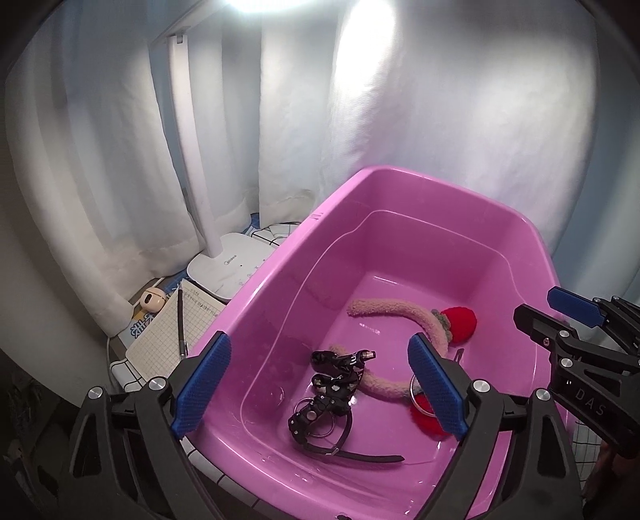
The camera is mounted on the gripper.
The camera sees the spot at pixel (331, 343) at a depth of 318 mm.
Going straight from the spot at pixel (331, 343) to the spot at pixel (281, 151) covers 312 mm.
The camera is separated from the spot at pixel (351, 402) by 260 mm.
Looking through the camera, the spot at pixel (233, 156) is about 399 mm away.
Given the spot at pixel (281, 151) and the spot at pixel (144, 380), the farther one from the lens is the spot at pixel (281, 151).
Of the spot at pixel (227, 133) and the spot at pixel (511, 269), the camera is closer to the spot at pixel (511, 269).
